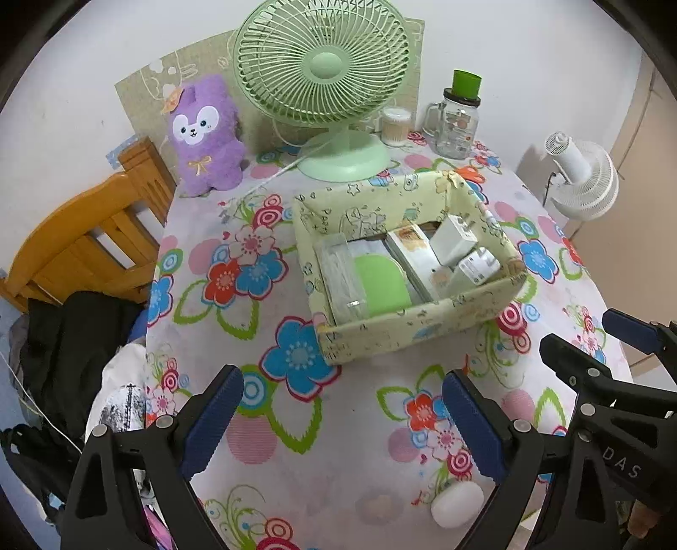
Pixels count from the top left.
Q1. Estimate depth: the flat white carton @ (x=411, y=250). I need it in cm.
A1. 28.8

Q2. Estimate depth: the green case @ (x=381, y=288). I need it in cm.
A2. 26.6

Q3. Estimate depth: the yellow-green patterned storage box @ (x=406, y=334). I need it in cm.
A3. 21.3

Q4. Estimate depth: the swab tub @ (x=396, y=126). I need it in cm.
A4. 41.6

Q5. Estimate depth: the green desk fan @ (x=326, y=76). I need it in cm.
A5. 21.1

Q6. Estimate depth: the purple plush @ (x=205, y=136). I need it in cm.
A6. 32.3

